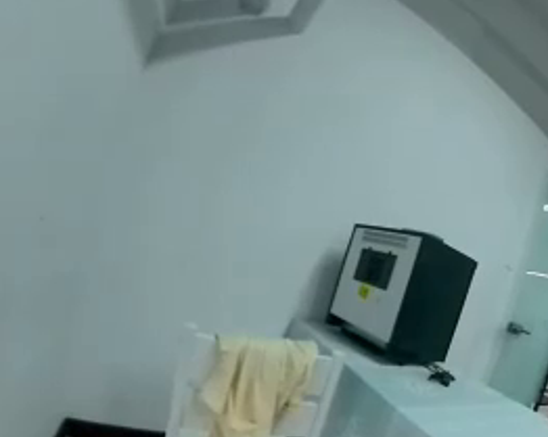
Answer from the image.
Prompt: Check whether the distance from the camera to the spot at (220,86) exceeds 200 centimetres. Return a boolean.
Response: false

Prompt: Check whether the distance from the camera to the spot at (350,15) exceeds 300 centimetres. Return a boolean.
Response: false

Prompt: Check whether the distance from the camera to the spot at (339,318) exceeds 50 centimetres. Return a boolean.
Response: true

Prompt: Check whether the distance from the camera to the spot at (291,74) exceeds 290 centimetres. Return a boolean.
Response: false

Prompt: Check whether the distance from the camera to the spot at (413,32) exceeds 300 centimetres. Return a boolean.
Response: false

